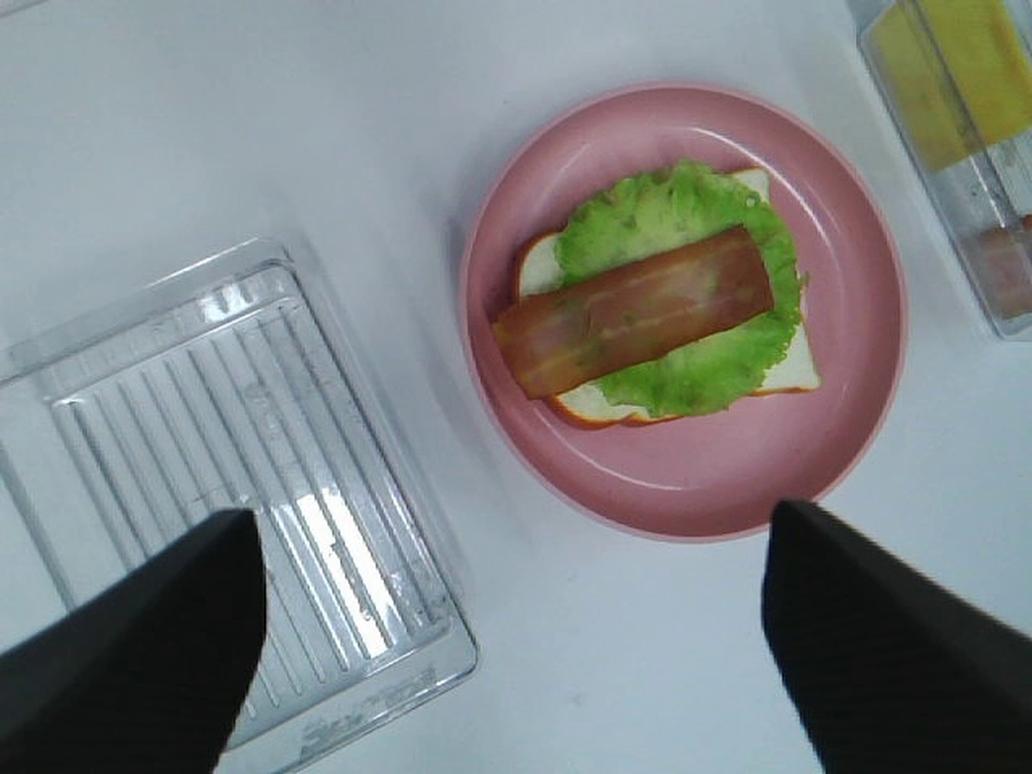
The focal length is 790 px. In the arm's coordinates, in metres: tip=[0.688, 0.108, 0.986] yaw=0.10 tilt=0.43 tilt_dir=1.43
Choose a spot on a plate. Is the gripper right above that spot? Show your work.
Plate: at (697, 476)
Spot straight below the gripper: (441, 449)
Offset right in the picture ≈ 0.121 m
Offset up in the picture ≈ -0.011 m
Picture right, in the arm's axes = (cos(yaw), sin(yaw)) = (cos(0.10), sin(0.10)) = (0.995, 0.100)
Picture up, in the arm's axes = (-sin(yaw), cos(yaw)) = (-0.100, 0.995)
Move = offset right × picture right + offset up × picture up = 0.121 × (0.995, 0.100) + (-0.011) × (-0.100, 0.995) = (0.121, 0.001) m
Target = tip + move = (0.688, 0.108) + (0.121, 0.001) = (0.809, 0.109) m
Length of the move = √(0.121² + 0.001²) = 0.121 m
Lined up (within 0.02 m)? 0.121 ≥ 0.02, so no
